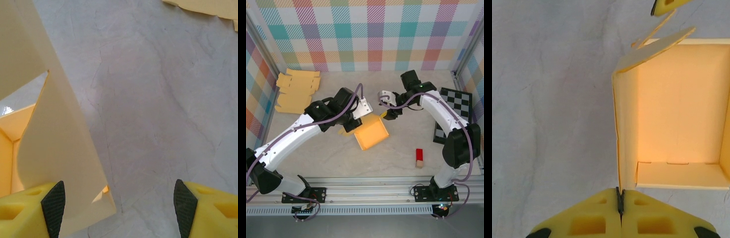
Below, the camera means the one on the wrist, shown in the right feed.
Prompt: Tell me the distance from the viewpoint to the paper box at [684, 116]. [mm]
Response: Roughly 246 mm.

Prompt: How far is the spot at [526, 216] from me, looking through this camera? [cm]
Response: Estimated at 37.2 cm.

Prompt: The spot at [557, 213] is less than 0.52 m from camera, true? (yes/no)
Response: Yes.

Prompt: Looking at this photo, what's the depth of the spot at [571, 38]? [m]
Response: 0.384 m.

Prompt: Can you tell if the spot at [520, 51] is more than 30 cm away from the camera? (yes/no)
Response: Yes.

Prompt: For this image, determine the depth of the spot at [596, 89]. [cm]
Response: 36.0 cm, roughly.

